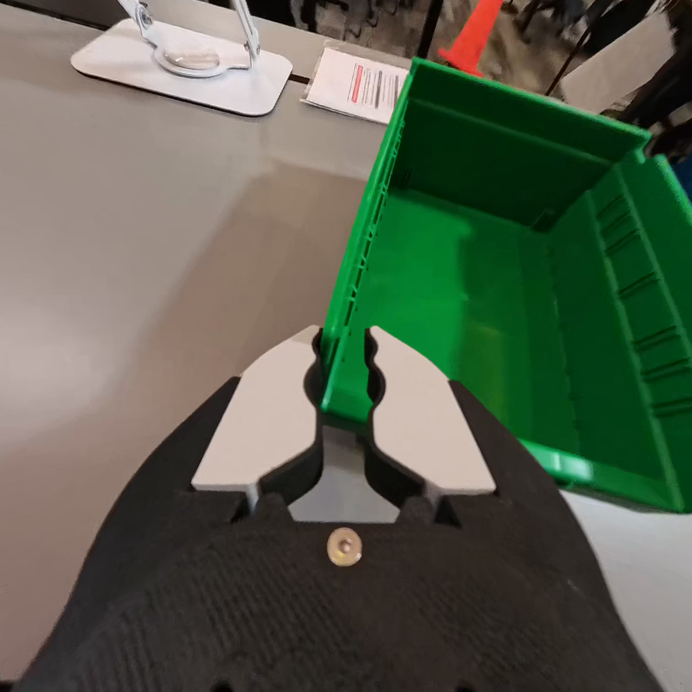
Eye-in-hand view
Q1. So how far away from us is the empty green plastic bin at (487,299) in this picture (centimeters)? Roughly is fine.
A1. 27 cm

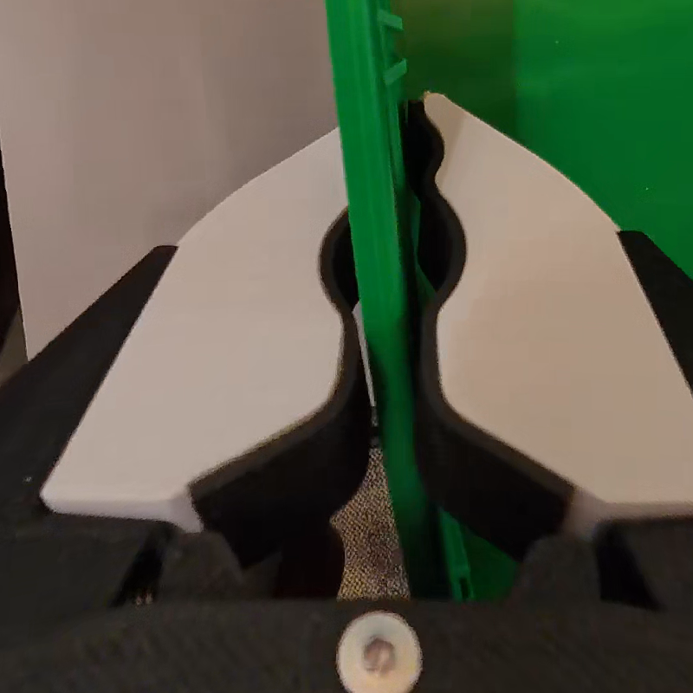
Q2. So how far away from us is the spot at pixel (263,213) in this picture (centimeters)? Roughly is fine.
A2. 10 cm

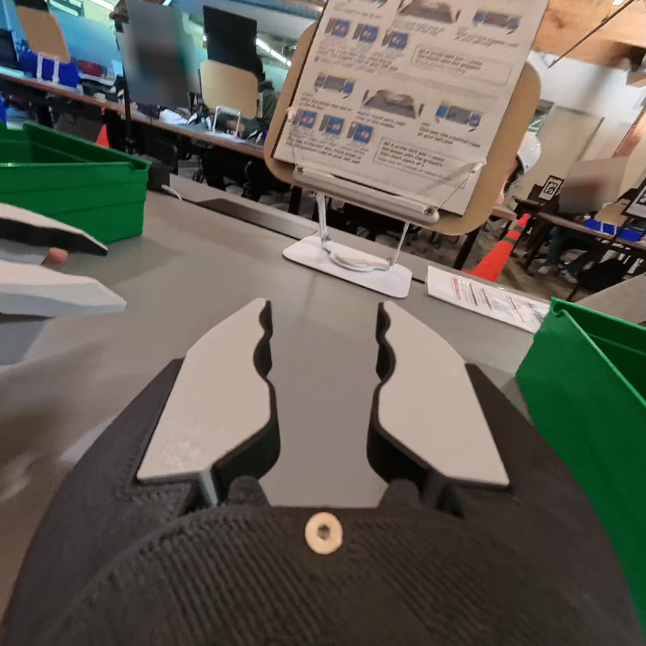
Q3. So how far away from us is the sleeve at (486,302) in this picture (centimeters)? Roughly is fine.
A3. 58 cm

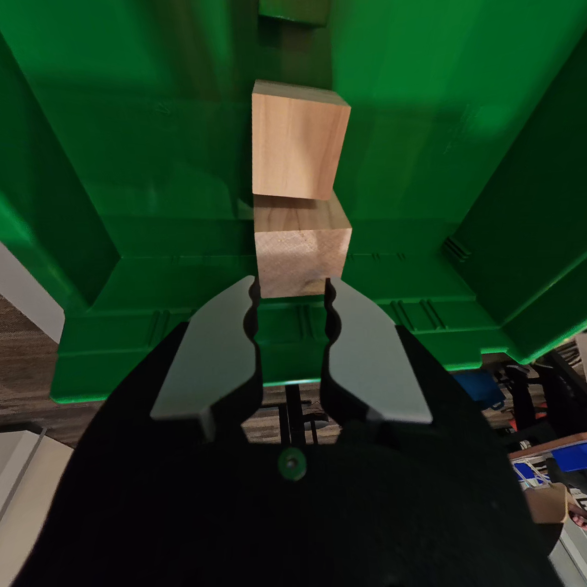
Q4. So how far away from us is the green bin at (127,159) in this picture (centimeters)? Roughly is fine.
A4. 14 cm

